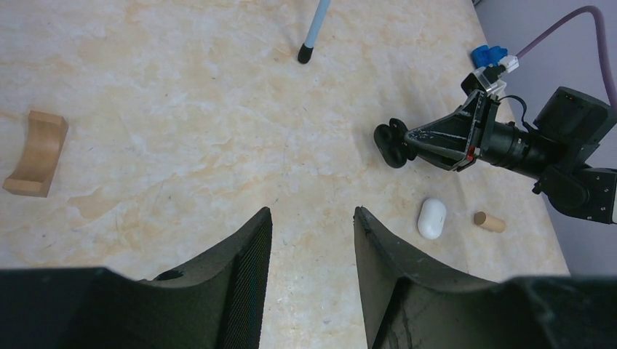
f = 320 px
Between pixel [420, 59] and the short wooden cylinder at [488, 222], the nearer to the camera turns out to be the short wooden cylinder at [488, 222].
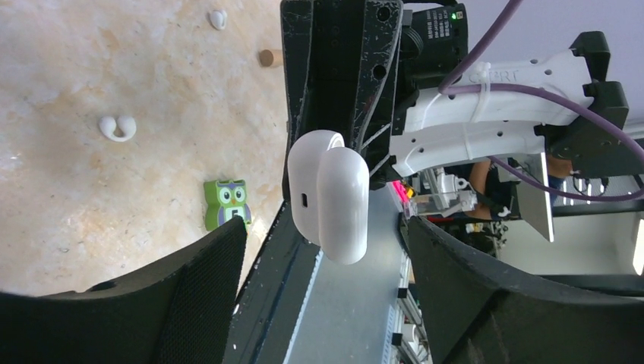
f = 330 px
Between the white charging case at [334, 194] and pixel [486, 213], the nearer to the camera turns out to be the white charging case at [334, 194].
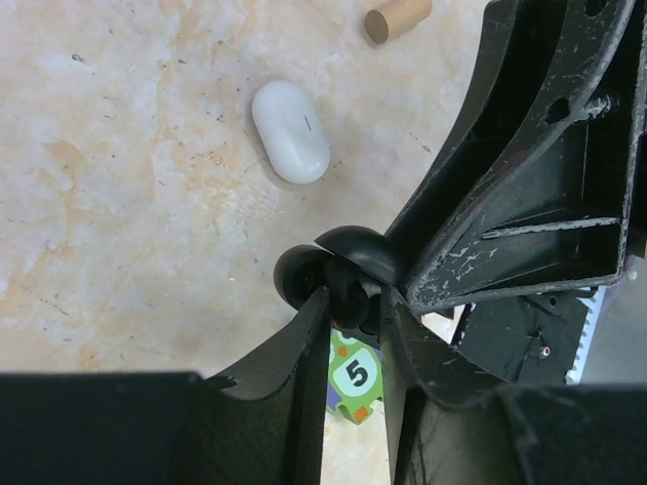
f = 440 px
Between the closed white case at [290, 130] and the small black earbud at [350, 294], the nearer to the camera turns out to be the small black earbud.
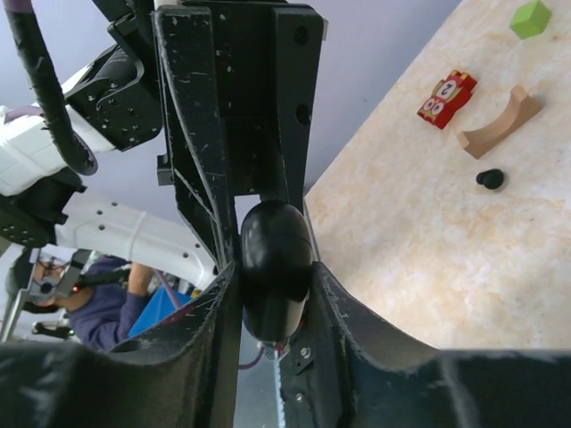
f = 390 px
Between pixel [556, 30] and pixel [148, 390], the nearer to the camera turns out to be pixel [148, 390].
